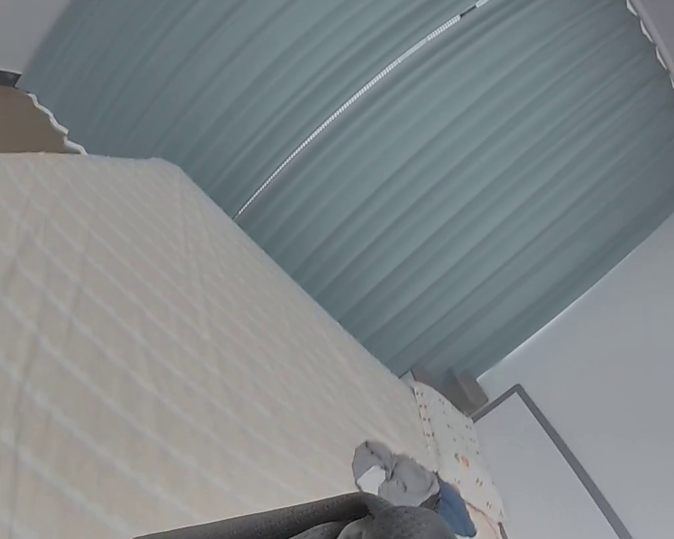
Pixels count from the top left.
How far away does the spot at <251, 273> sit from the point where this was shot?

Approximately 48.5 in.

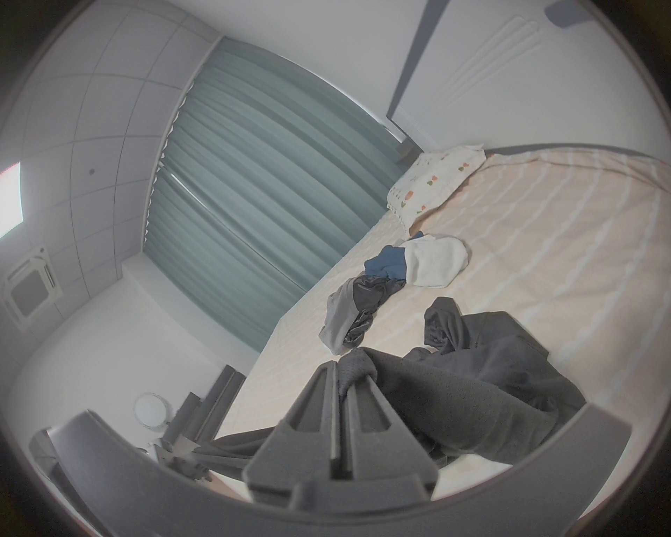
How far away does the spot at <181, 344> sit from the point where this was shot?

Approximately 86.0 in.

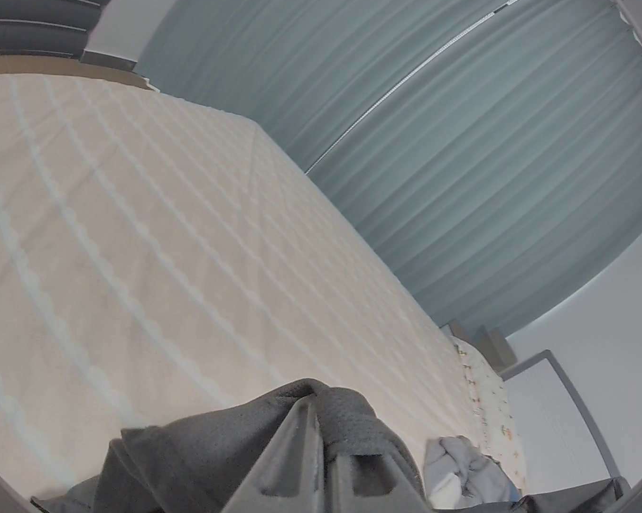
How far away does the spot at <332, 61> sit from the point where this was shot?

Approximately 44.2 in.

